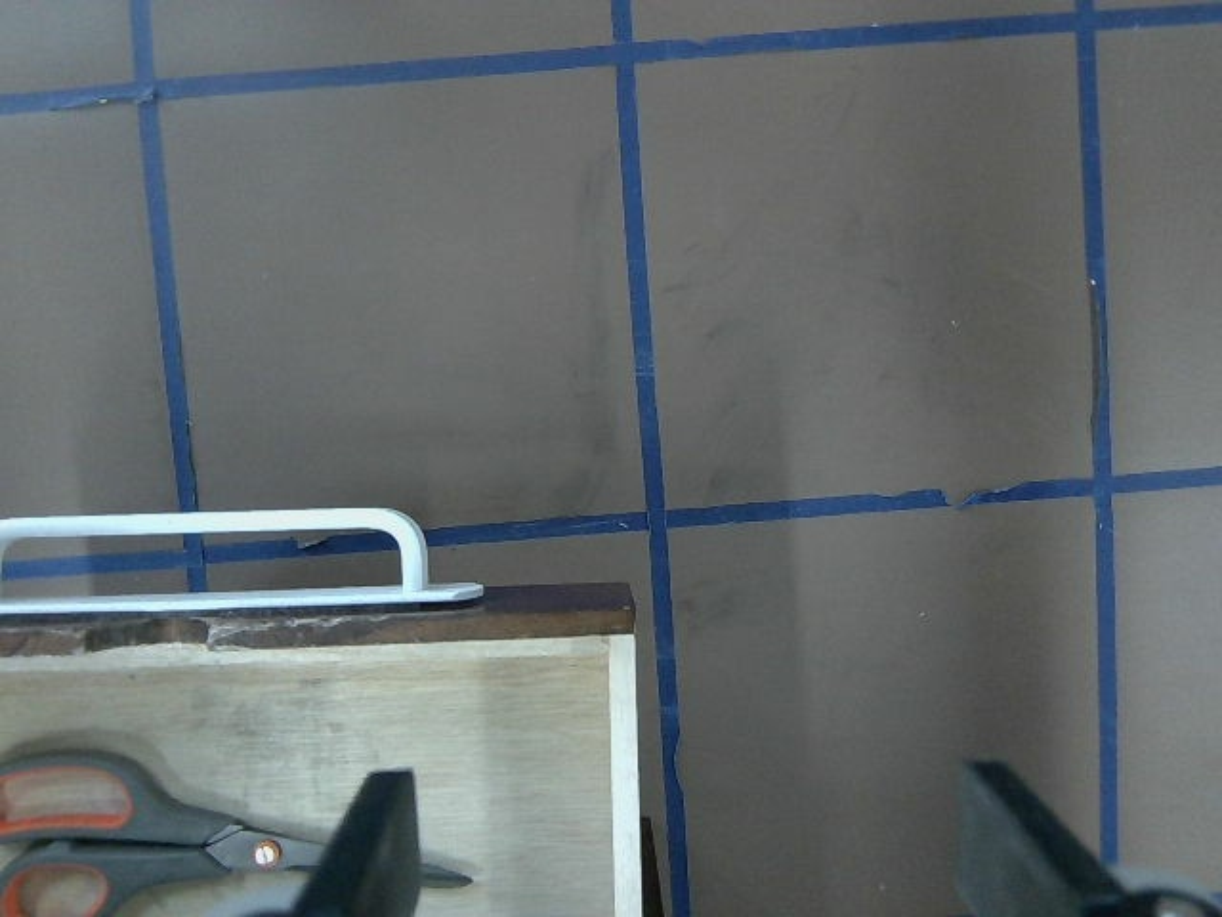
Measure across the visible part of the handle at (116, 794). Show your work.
Physical size ~ 3.4 cm
Endpoints: (115, 840), (117, 755)
Size in pixels = sqrt((117 - 115)**2 + (840 - 755)**2) = 85 px
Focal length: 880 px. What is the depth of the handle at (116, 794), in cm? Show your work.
Depth = focal length * physical size / size in pixels = 880 * 3.4 / 85 = 35.2 cm
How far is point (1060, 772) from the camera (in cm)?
48.4
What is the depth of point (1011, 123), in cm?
45.5
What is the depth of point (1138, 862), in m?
0.488
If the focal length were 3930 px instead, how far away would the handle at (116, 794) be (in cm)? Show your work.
Depth = focal length * physical size / size in pixels = 3930 * 3.4 / 85 = 157.2 cm
